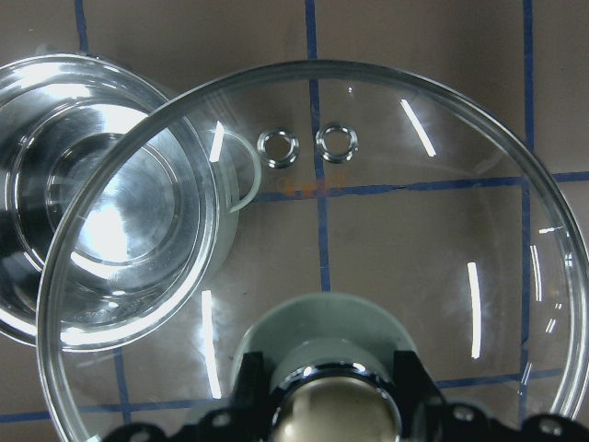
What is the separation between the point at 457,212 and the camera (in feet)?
1.582

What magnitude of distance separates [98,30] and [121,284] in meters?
0.267

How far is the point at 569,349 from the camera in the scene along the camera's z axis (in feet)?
0.648

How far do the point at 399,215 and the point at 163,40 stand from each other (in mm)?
319

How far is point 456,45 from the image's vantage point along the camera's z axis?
460 millimetres

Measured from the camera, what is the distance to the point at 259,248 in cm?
47.9

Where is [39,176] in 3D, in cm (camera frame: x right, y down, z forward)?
(-26.3, -4.2, 42.7)

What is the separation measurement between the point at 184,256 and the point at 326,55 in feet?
0.849

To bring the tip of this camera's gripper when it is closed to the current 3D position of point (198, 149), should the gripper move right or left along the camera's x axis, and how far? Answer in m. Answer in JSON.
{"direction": "left", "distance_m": 0.092}

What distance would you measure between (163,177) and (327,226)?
0.183m

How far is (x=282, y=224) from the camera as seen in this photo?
47.7 centimetres

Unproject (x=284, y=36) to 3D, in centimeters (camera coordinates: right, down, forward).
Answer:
(-1.6, -19.4, 45.3)

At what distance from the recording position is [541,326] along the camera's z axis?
50.2 centimetres

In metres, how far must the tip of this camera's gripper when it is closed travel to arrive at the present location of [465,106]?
0.127

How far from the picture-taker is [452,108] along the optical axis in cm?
18.7

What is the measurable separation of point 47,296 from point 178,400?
36.3 cm

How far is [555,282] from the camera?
496 mm

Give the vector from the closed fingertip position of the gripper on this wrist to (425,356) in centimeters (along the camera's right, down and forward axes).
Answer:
(13.7, 10.4, 34.2)

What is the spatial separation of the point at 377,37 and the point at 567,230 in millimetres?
334

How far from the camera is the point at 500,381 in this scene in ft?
1.669

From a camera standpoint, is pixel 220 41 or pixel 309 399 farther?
pixel 220 41

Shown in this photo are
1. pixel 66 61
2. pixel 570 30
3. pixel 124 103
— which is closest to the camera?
pixel 66 61

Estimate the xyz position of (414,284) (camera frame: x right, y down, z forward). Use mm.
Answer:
(132, 76, 491)

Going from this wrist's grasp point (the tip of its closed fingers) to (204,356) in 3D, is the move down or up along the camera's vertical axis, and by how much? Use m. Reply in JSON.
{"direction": "down", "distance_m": 0.101}

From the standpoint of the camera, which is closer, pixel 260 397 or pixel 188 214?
pixel 260 397

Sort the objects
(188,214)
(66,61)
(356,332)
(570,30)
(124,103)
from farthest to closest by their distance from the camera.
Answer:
(570,30), (188,214), (124,103), (66,61), (356,332)

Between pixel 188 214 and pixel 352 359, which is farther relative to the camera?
pixel 188 214
